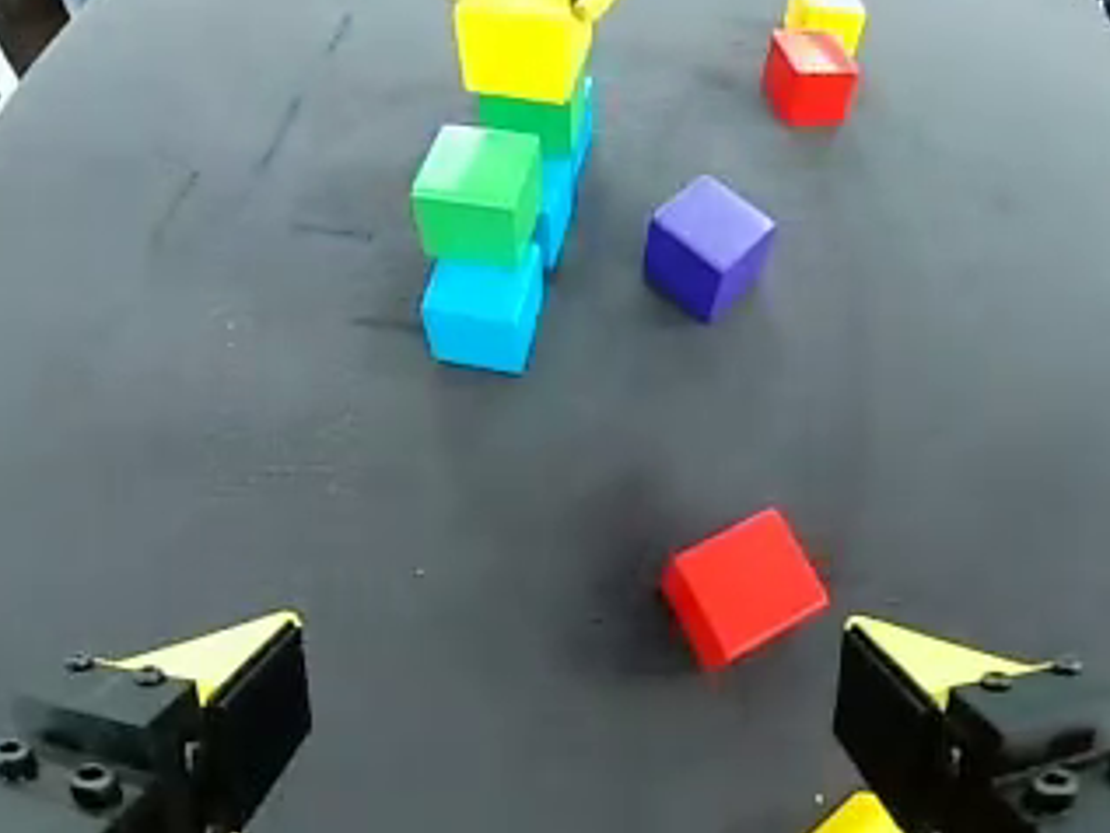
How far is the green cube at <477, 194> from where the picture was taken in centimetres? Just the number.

19.8

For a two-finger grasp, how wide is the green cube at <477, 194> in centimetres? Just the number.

3.4

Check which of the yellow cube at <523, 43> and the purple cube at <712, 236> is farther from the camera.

purple cube

